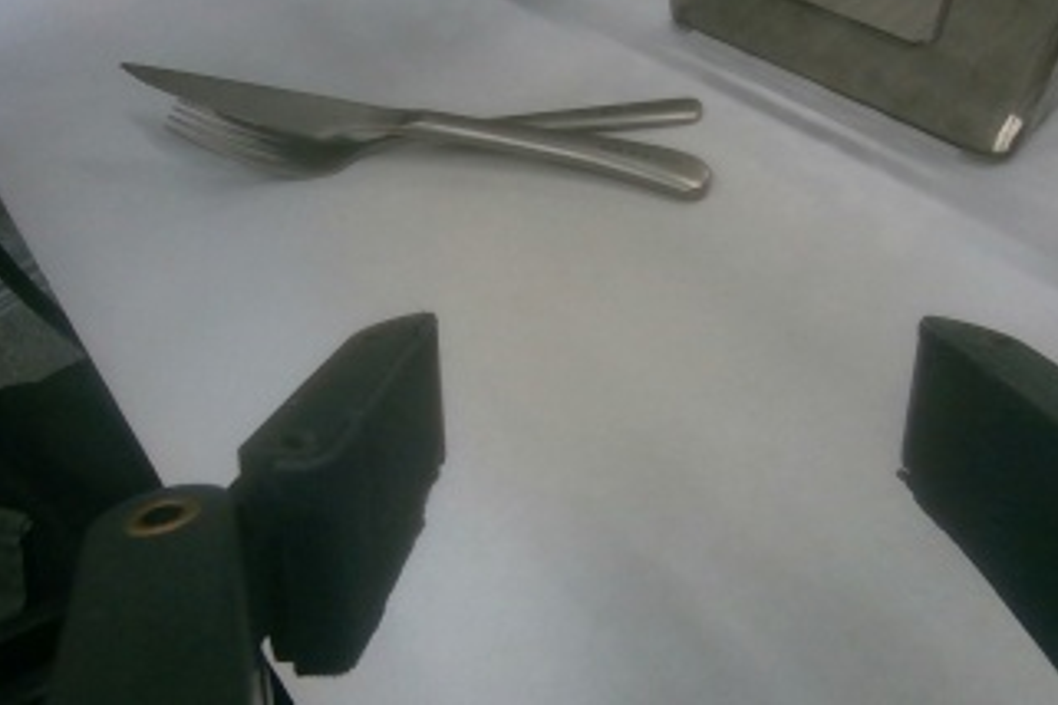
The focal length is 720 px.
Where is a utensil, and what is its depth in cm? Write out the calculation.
Pixel: (311, 116)
Edge pixels: (172, 93), (710, 177)
Size in the image = sqrt((710 - 172)^2 + (177 - 93)^2) = 545 px
True size ≈ 20.8 cm
Distance from the camera = focal length * true size / size in the image = 720 * 20.8 / 545 = 27.5 cm
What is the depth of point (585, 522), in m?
0.18
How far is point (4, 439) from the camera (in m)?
0.26
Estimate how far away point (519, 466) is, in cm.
18.9
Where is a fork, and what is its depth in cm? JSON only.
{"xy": [281, 153], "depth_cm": 27.1}
